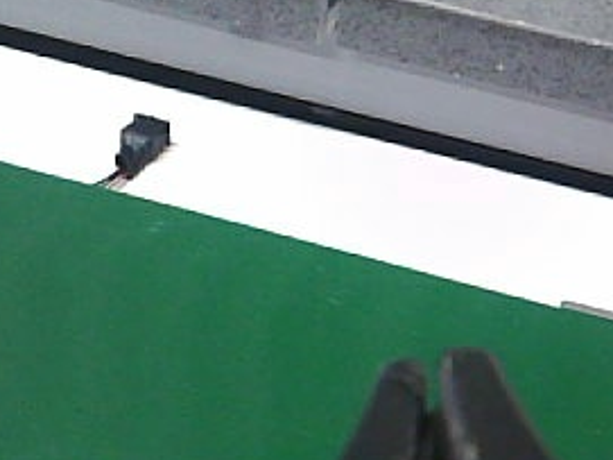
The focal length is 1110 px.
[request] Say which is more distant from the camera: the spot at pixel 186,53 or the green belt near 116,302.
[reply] The spot at pixel 186,53.
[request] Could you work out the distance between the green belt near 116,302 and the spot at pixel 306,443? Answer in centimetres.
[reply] 9.4 cm.
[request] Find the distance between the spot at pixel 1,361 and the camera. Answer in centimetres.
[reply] 39.6 cm.
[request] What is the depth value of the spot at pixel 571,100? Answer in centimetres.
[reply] 56.4 cm.
